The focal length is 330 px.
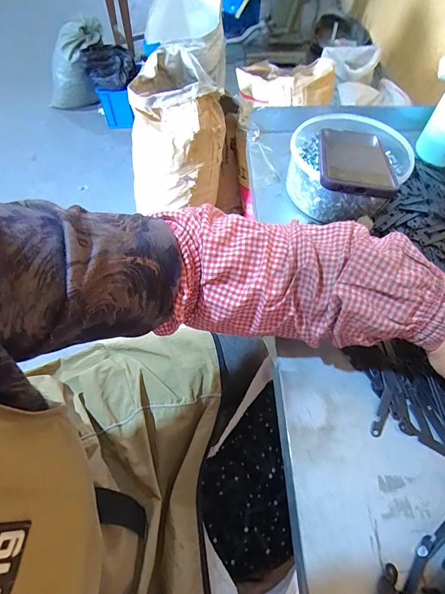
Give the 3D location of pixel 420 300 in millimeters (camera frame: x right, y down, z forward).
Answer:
(147, 2, 241)

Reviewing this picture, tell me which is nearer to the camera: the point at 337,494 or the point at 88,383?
the point at 337,494

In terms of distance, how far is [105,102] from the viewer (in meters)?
1.99

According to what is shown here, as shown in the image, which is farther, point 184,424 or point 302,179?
point 184,424

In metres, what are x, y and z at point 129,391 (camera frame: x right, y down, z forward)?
(-0.136, 0.138, 0.477)

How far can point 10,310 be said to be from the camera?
0.575 feet

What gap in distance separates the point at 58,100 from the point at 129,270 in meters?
2.45

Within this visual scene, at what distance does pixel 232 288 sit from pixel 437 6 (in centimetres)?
250.5

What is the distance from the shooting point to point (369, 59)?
1.82 m

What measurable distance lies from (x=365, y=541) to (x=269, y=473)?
0.38m

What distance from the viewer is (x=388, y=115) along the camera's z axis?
533 millimetres

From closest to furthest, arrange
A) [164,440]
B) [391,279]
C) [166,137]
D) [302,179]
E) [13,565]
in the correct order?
1. [13,565]
2. [391,279]
3. [302,179]
4. [164,440]
5. [166,137]

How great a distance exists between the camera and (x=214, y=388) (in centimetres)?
48.9

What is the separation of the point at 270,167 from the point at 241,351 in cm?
28.8

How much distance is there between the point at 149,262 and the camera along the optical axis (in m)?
0.24

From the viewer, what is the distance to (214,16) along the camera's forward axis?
1397mm

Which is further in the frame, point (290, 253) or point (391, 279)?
point (290, 253)

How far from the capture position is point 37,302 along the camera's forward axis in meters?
0.19

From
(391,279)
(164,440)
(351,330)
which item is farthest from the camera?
(164,440)

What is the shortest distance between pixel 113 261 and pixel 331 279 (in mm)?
166

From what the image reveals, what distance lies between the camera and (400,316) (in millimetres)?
247

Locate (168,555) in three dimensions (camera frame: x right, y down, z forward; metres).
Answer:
(-0.067, 0.323, 0.407)

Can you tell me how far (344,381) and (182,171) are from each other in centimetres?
101.1
